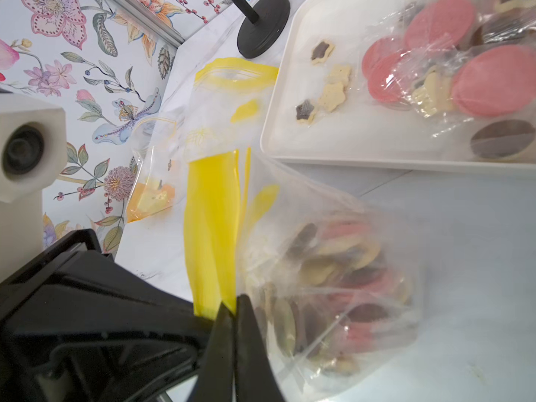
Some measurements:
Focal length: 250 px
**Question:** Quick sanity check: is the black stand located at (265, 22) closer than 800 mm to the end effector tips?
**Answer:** yep

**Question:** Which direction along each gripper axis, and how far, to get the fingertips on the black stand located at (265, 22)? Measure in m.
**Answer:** 0.055 right; 0.115 up; 0.427 forward

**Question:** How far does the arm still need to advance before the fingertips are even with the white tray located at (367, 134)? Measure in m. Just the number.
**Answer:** 0.178

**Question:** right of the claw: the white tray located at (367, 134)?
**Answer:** yep

